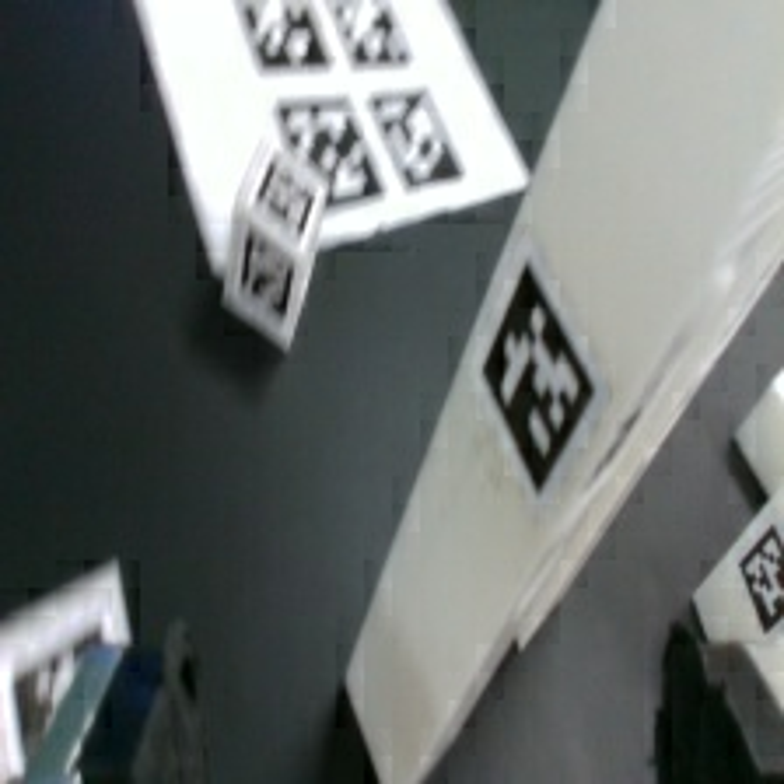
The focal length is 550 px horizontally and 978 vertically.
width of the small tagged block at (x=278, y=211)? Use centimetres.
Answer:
3.1
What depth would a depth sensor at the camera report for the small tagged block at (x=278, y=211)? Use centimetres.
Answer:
22.1
